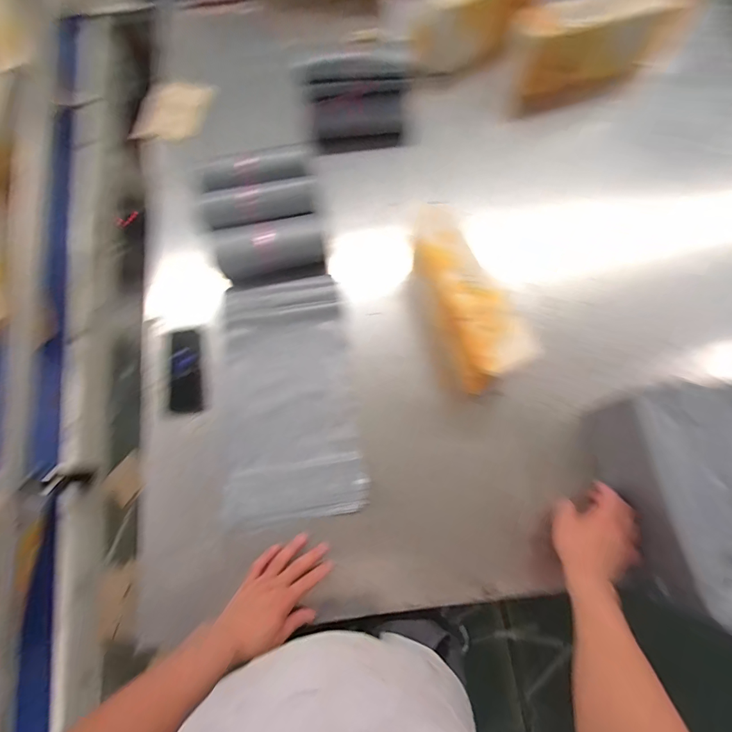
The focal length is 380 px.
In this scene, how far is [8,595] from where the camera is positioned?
0.75m

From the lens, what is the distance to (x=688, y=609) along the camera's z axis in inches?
19.37

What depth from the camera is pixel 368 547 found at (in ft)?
2.14

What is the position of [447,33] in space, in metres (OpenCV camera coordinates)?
(0.189, -0.777, 0.898)

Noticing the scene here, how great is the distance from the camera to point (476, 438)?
0.71 metres

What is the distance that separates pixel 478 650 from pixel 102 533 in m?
1.17

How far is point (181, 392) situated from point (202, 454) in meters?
0.12

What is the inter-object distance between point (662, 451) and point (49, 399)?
1161mm

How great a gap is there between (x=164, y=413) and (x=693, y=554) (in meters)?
0.82

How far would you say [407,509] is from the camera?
2.236 ft

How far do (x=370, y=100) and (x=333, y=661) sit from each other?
3.205ft

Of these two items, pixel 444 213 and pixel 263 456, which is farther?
pixel 444 213

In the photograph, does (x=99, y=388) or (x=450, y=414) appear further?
(x=99, y=388)

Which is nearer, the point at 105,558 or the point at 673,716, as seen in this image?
the point at 673,716

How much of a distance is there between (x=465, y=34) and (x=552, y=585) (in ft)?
3.81

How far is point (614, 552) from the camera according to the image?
528 mm

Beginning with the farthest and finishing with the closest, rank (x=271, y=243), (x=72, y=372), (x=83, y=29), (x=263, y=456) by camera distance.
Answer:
(x=83, y=29)
(x=72, y=372)
(x=271, y=243)
(x=263, y=456)

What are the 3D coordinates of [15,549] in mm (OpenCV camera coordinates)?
(-684, 356, 749)

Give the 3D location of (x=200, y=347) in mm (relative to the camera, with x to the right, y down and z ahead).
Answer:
(-315, -36, 734)

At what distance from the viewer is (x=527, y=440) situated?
0.69 m

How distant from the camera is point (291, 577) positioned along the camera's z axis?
589mm

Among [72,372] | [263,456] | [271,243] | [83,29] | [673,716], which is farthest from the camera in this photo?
[83,29]

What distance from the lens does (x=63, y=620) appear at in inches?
30.86
